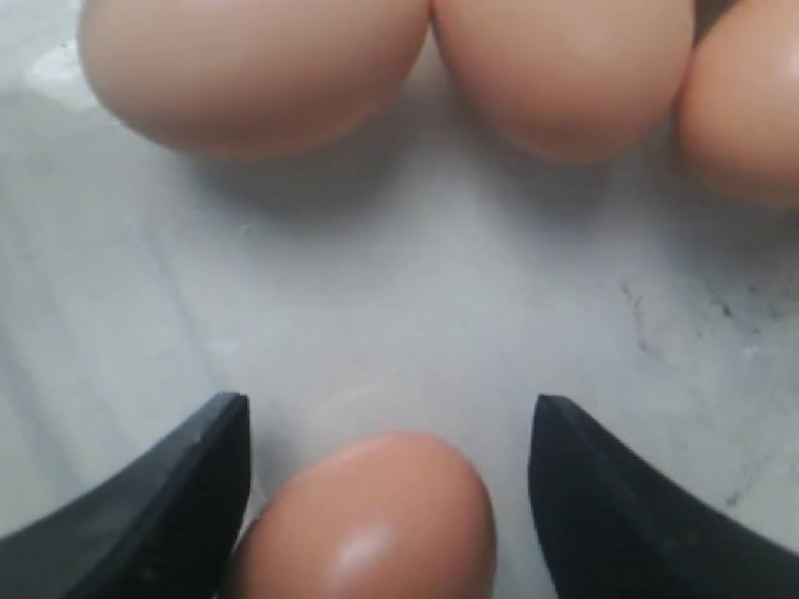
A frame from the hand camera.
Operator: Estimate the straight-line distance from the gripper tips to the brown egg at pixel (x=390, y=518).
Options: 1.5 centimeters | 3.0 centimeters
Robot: 3.0 centimeters
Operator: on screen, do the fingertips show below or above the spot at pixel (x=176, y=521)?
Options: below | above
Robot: above
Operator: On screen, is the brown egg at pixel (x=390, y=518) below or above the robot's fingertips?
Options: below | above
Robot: below
